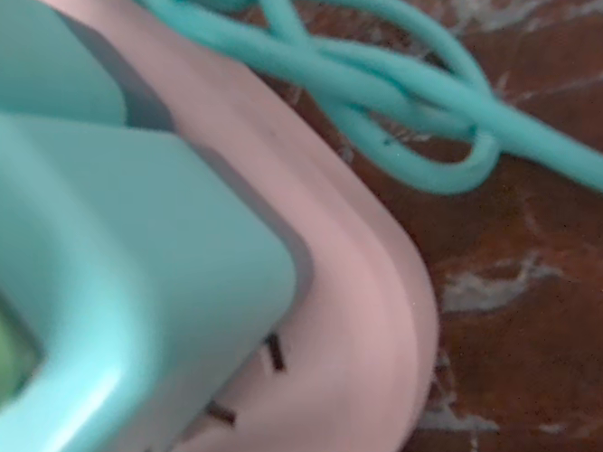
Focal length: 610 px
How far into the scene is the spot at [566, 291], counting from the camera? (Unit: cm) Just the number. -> 10.2
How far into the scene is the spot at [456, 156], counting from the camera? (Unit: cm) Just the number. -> 10.7
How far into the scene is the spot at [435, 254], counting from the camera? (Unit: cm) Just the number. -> 10.8
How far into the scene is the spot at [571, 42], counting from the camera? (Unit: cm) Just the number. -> 10.1
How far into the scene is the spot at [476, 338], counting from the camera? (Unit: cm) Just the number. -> 10.7
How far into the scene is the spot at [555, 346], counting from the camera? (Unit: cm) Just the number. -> 10.3
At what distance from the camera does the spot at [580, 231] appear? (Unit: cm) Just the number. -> 10.1
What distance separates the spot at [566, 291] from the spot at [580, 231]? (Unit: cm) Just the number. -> 0.9
